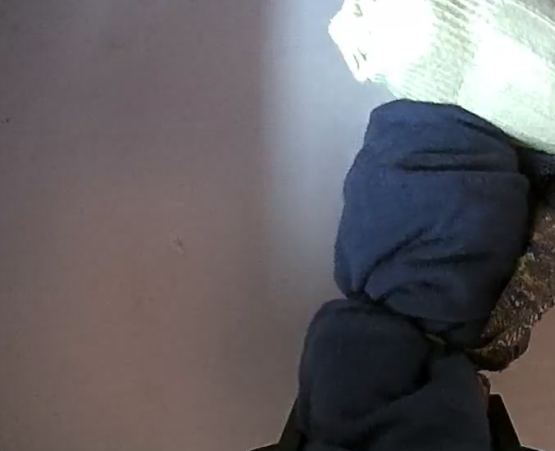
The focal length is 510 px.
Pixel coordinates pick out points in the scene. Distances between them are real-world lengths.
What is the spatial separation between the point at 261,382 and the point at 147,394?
3.7cm

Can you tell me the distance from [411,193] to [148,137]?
0.085 metres

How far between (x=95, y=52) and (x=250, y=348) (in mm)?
107

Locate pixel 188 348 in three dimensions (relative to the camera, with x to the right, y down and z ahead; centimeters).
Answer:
(-2.7, 3.5, 14.7)

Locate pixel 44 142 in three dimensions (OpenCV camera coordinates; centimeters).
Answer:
(-7.7, -2.8, 15.2)

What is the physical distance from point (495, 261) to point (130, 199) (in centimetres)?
10.5

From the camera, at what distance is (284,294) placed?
5.75 inches

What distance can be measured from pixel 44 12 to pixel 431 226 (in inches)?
5.80

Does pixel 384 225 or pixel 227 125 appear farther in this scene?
pixel 227 125

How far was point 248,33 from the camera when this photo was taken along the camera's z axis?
0.152 metres

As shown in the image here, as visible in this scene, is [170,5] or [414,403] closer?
[414,403]

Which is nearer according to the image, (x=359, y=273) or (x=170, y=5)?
(x=359, y=273)

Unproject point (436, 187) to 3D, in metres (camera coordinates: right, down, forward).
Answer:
(0.033, -0.008, 0.104)

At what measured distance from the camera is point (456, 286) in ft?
0.323

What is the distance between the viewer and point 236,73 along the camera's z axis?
0.497 feet

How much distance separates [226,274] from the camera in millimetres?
148

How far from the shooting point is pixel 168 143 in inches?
5.95

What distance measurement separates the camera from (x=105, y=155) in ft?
0.497

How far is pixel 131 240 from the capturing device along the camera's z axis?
0.150 m

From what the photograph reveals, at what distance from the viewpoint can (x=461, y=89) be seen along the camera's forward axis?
0.369ft
